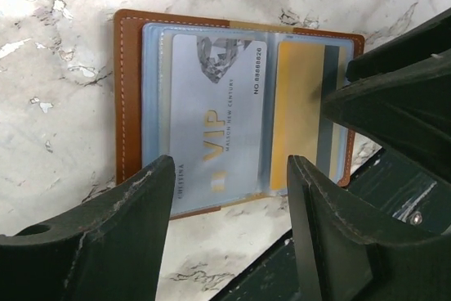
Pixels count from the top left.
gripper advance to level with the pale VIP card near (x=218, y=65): 5.3cm
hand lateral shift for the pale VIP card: 0.8cm to the left
